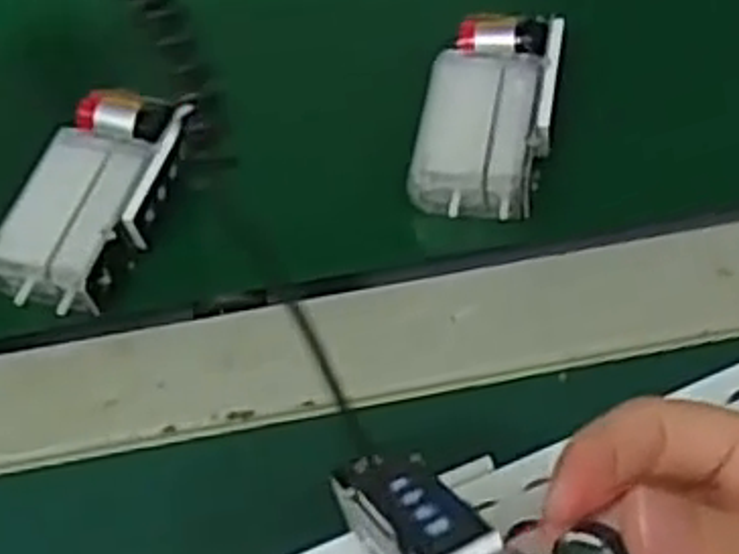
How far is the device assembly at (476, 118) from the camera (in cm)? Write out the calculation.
Endpoints: (497, 14), (471, 218)
True span ≈ 7.0 cm
Span in the image = √((497 - 471)² + (218 - 14)²) = 206 px
Focal length ≈ 1170 px
Depth = focal length × true span / span in the image = 1170 × 7.0 / 206 = 39.8 cm
